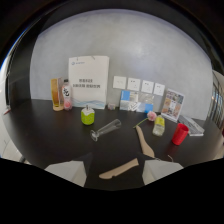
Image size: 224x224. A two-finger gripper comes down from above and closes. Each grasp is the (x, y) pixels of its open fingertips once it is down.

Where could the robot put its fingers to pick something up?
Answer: [[151, 122], [165, 127]]

